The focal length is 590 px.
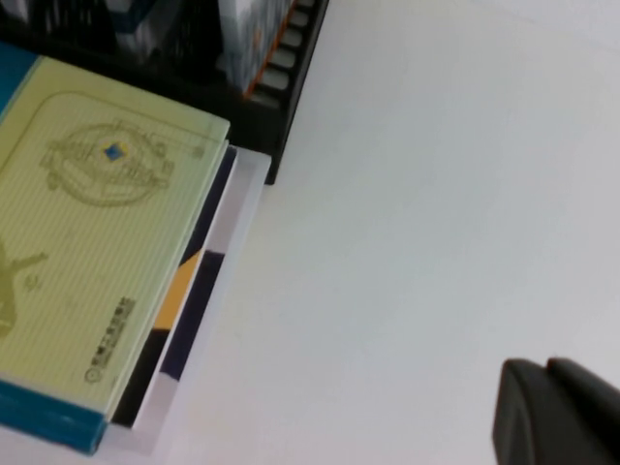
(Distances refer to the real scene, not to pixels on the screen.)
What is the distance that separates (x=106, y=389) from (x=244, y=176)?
17.4 centimetres

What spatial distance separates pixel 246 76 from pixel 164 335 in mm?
224

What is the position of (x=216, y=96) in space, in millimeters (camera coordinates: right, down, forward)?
(-56, -92, 363)

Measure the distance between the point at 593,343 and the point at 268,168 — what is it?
27.8 centimetres

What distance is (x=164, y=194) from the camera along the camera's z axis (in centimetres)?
31.6

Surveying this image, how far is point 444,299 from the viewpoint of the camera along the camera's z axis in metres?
0.44

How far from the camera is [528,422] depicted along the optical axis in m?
0.09

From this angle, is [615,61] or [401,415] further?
[615,61]

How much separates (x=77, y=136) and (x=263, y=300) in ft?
0.54

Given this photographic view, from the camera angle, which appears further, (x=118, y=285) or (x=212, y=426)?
(x=212, y=426)

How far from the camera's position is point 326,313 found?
16.43 inches

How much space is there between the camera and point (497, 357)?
16.91 inches

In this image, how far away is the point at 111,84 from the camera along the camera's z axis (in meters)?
0.33

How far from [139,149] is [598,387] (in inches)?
10.79

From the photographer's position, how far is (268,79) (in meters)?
0.47

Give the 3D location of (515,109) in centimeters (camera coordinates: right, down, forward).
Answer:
(18.3, -11.9, 52.2)

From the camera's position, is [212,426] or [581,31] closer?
[212,426]

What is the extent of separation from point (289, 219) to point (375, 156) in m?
0.09

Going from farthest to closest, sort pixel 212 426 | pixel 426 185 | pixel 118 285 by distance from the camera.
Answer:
pixel 426 185
pixel 212 426
pixel 118 285

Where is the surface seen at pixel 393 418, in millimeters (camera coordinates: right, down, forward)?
(58, 117, 398)

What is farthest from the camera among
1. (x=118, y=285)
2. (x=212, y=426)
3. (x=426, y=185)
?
(x=426, y=185)

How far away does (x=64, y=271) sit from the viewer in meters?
0.29

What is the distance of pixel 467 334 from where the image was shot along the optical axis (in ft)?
1.42
